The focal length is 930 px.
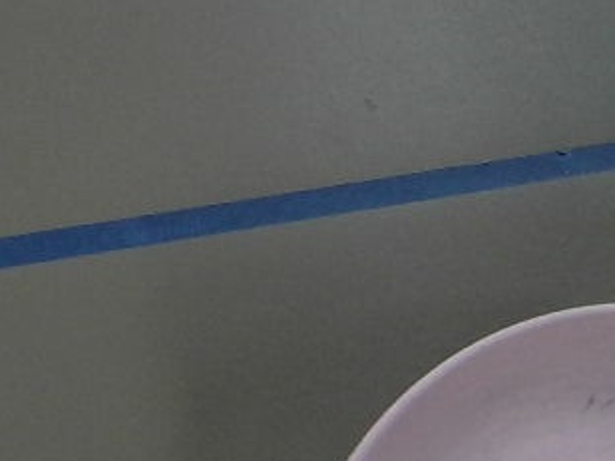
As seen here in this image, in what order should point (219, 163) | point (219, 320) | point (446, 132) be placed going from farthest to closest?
1. point (446, 132)
2. point (219, 163)
3. point (219, 320)

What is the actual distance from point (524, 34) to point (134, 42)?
141 millimetres

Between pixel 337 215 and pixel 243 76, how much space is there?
0.189ft

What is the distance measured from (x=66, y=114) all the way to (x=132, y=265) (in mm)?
56

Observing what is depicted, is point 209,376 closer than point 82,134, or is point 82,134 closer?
point 209,376

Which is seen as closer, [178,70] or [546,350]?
[546,350]

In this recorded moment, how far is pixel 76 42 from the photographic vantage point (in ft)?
0.99

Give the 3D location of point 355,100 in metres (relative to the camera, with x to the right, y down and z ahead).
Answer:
(0.016, -0.044, 0.317)

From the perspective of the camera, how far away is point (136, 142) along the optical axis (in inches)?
11.51

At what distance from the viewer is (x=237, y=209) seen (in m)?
0.29

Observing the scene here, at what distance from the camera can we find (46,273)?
269mm

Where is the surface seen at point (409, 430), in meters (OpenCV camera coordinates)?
(0.026, 0.052, 0.249)

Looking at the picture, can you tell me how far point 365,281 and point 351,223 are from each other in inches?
0.77

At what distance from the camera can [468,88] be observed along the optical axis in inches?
12.94

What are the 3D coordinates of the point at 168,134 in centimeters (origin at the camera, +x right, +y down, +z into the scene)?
(-4.5, -3.1, 29.6)

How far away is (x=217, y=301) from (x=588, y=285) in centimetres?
11.9

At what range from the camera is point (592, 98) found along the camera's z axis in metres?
0.34

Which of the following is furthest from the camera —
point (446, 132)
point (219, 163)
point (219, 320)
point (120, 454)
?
point (446, 132)

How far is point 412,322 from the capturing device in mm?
289

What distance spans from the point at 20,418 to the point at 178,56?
13.0cm

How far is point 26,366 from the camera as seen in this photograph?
10.12 inches

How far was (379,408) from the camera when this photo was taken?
276 millimetres

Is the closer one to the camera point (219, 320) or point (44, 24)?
point (219, 320)
